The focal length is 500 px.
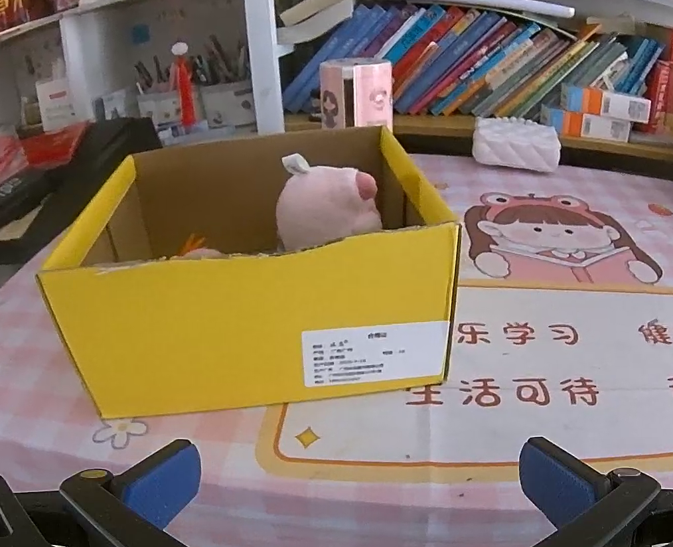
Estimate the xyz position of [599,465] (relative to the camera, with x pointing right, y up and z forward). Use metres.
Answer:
(0.157, -0.112, 0.250)

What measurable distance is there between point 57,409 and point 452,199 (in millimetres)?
478

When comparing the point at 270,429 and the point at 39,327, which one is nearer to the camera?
the point at 270,429

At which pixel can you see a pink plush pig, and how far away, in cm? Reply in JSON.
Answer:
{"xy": [328, 211], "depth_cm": 32.2}

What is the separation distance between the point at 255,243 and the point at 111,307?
0.236m

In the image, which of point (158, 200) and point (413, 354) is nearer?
point (413, 354)

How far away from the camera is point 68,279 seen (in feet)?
0.804

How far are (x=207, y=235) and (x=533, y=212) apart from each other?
1.206ft

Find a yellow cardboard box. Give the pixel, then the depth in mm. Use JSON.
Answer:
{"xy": [254, 324], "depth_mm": 276}

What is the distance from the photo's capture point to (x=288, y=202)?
1.100ft

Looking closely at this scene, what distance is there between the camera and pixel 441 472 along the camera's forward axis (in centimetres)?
26.1

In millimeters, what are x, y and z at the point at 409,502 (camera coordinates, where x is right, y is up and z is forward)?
(39, -123, 246)

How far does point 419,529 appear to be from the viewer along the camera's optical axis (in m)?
0.250

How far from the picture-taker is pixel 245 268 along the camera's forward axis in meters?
0.257

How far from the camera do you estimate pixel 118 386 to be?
28.8 cm

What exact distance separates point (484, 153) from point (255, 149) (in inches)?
14.31

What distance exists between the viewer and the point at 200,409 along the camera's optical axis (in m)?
0.306

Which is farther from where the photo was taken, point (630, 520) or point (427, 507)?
point (427, 507)

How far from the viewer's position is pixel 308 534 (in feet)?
0.882
